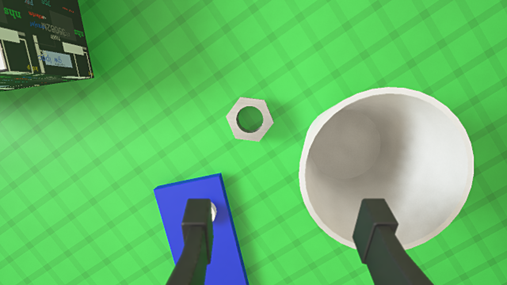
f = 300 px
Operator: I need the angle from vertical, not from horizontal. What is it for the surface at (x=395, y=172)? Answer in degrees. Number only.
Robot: 9
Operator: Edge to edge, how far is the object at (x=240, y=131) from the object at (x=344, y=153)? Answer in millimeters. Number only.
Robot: 27
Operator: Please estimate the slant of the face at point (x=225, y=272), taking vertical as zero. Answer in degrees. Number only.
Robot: 90
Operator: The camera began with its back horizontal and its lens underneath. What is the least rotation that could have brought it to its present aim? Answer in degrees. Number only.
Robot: 10
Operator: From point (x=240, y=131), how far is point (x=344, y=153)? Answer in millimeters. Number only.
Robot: 87
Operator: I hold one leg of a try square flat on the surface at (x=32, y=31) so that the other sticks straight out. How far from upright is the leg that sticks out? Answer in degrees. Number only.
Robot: 90
